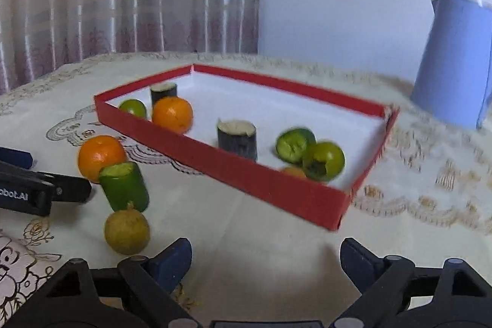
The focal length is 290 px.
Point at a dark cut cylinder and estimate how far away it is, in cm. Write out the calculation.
Pixel: (236, 133)
Edges: (218, 140), (256, 140)
Size in pixels = 256 − 218 = 38 px
Actual size ≈ 3.2 cm
Distance from the camera = focal length × actual size ÷ size in pixels = 290 × 3.2 ÷ 38 = 24.4 cm
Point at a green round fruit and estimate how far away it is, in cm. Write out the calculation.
Pixel: (324, 157)
Edges: (302, 161), (345, 161)
Size in pixels = 345 − 302 = 43 px
Actual size ≈ 3.4 cm
Distance from the camera = focal length × actual size ÷ size in pixels = 290 × 3.4 ÷ 43 = 22.9 cm
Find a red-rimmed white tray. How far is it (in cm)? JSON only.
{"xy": [276, 104], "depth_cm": 36.7}
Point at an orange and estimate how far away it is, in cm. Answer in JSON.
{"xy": [99, 152], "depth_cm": 20.0}
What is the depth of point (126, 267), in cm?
8.2
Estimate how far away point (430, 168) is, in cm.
26.8
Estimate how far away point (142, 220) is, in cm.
15.9
